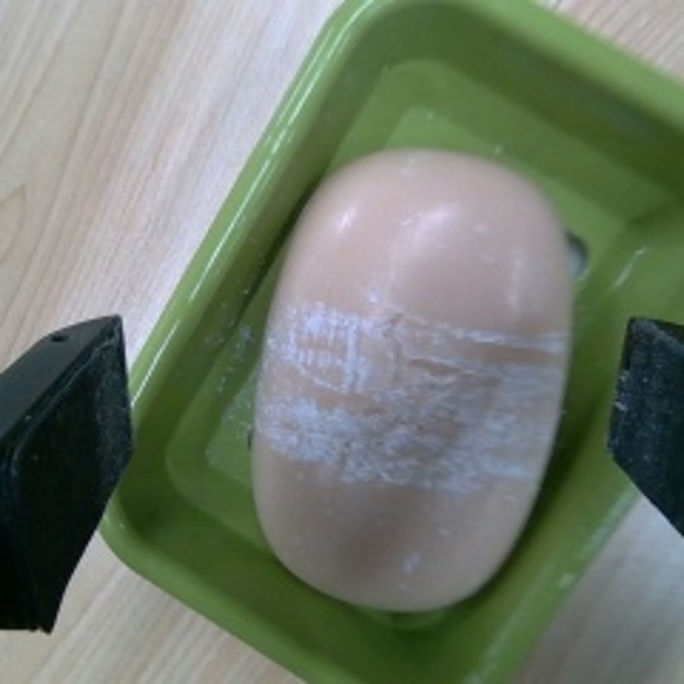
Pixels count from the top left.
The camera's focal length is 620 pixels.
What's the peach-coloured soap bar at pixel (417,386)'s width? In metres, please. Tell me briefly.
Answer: Somewhere near 0.054 metres.
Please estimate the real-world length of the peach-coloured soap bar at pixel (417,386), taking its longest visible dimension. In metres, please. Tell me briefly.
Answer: Approximately 0.085 metres.
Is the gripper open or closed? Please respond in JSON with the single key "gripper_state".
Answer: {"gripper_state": "open"}
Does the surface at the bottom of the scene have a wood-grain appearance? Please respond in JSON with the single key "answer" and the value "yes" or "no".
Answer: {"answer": "yes"}
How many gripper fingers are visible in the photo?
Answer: Two gripper fingers are visible.
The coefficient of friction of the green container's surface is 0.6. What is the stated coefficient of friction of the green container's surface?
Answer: 0.6
